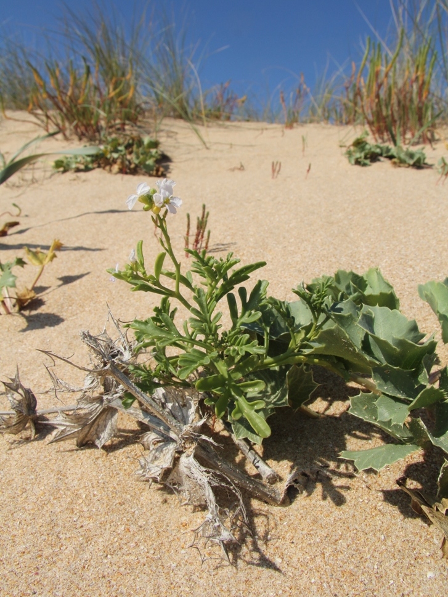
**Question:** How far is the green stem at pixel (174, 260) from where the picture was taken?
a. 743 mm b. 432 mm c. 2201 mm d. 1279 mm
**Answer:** b

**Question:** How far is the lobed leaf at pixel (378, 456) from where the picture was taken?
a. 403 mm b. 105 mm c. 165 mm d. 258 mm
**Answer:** a

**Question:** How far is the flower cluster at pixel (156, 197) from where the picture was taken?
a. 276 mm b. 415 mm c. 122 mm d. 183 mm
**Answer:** b

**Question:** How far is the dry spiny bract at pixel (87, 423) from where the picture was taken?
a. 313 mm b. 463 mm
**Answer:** b

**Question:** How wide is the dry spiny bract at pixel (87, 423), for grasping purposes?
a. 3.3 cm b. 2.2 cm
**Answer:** a

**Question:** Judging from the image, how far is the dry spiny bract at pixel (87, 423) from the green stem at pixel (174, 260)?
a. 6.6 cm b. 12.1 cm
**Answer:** b

